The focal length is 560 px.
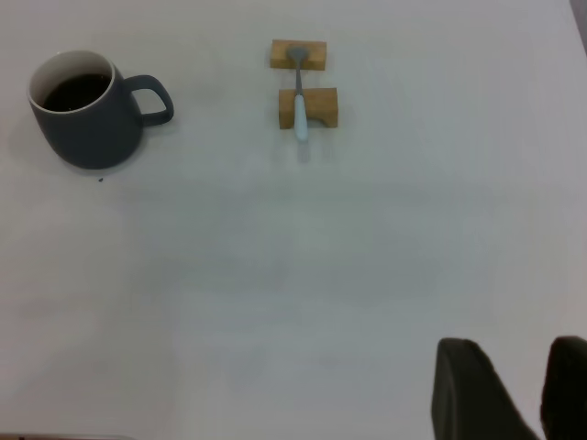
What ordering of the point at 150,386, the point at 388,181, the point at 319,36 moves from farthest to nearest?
1. the point at 319,36
2. the point at 388,181
3. the point at 150,386

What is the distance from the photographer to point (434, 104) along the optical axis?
2.030ft

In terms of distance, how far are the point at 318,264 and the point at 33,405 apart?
0.895ft

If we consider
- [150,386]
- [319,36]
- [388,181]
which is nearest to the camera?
[150,386]

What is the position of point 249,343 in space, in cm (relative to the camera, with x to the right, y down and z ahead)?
(-3.4, 10.5, 49.3)

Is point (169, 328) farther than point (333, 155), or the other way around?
point (333, 155)

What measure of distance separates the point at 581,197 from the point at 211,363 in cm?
39.7

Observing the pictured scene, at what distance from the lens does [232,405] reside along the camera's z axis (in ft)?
1.537

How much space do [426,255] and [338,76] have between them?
23.6cm

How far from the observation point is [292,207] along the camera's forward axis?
1.830 feet

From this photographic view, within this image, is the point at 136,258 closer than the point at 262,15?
Yes

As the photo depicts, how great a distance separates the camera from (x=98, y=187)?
0.568 metres

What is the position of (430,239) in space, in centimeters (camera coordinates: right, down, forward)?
(13.7, 1.5, 54.1)

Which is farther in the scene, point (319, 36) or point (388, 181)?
point (319, 36)

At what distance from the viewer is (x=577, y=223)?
0.551m

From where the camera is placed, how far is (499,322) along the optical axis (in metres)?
0.503

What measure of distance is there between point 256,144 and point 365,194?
0.128m

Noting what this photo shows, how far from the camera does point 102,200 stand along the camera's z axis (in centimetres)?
56.1

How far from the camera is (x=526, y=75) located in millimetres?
638

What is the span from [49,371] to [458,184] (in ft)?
1.384

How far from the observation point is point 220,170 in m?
0.578

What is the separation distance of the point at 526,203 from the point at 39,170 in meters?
0.494

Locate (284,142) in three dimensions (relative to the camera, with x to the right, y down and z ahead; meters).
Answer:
(-0.004, -0.088, 0.595)
